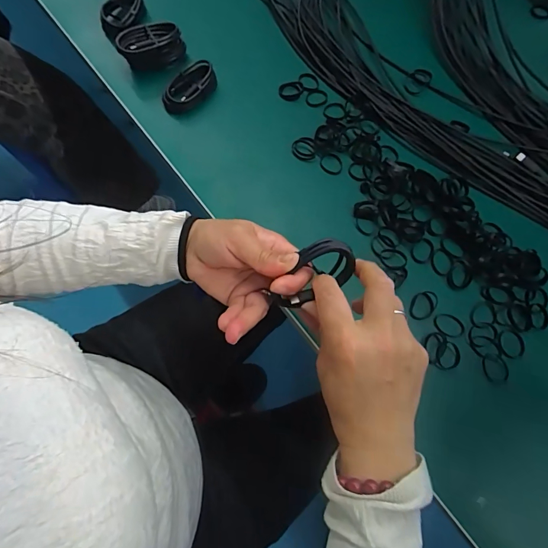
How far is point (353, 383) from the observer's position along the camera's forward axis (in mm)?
244

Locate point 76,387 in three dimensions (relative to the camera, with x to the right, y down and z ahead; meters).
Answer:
(-0.113, 0.065, 0.215)

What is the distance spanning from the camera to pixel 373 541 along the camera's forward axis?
21.7 centimetres

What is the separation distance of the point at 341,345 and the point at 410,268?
0.182 meters

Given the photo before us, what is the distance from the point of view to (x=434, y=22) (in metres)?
0.504

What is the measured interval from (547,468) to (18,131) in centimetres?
101.5

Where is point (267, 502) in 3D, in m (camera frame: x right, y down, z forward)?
(-0.008, 0.272, 0.447)

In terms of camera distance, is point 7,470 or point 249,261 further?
point 249,261

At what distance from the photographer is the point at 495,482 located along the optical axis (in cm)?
42.7

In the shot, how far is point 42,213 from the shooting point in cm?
32.6

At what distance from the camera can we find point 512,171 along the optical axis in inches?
16.71

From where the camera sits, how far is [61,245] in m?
0.323

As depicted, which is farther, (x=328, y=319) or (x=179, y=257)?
(x=179, y=257)

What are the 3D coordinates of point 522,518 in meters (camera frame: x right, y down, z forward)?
(0.262, 0.257, 0.396)

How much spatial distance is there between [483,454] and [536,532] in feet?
0.275

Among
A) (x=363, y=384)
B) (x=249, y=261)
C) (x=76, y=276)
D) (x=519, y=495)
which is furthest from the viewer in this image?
(x=519, y=495)

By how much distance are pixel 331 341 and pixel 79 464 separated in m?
0.159

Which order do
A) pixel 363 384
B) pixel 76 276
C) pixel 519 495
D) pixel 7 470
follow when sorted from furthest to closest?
pixel 519 495 → pixel 76 276 → pixel 363 384 → pixel 7 470

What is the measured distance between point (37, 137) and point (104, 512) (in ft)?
2.708

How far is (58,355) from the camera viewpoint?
22.4 centimetres

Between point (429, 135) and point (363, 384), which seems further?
point (429, 135)

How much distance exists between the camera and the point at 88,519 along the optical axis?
0.177m

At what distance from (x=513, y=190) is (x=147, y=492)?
45.4 centimetres
